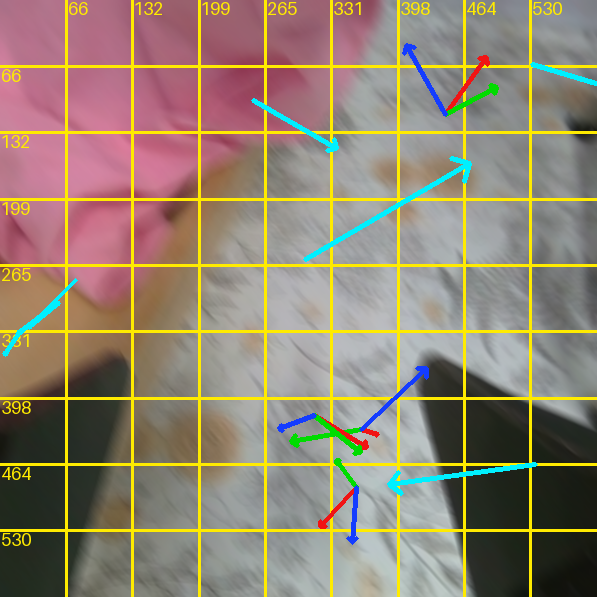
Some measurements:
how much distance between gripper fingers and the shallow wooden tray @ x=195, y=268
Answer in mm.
141 millimeters away.
